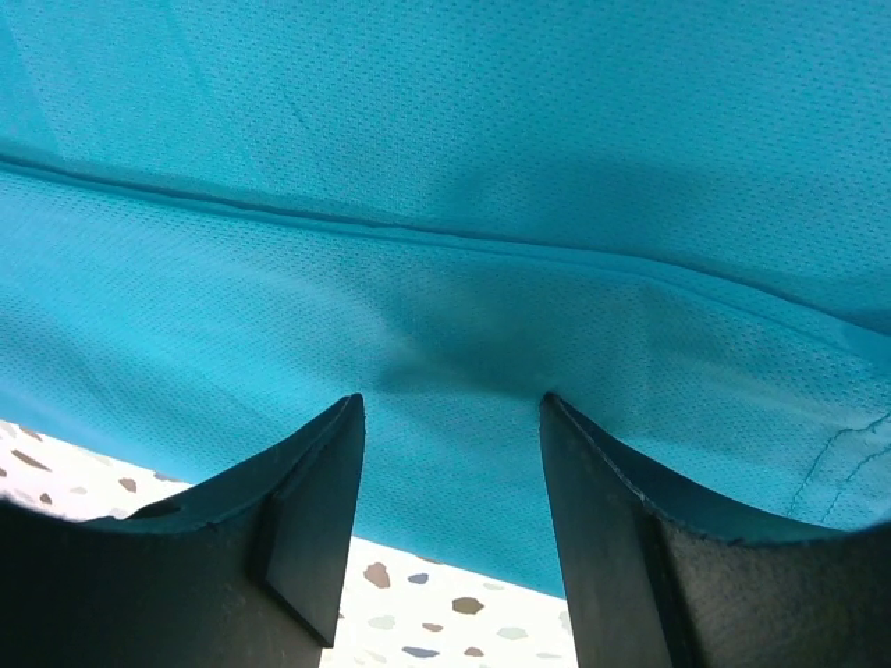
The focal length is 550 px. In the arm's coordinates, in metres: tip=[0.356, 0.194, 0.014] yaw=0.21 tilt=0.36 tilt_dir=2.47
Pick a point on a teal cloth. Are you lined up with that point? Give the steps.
Teal cloth: pixel (455, 209)
Spot straight below the gripper: (457, 393)
Gap right in the image ≈ -0.001 m
Gap up in the image ≈ 0.054 m
Image right, in the arm's axes = (cos(yaw), sin(yaw)) = (cos(0.21), sin(0.21)) = (0.978, 0.208)
Image up, in the arm's axes = (-sin(yaw), cos(yaw)) = (-0.208, 0.978)
Move = gap right · image right + gap up · image up = -0.001 · (0.978, 0.208) + 0.054 · (-0.208, 0.978) = (-0.012, 0.053) m
New position = tip + move = (0.356, 0.194) + (-0.012, 0.053) = (0.344, 0.247) m
Distance to move = √((-0.012)² + 0.053²) = 0.054 m
Lined up (within 0.02 m)? 0.054 ≥ 0.02, so no
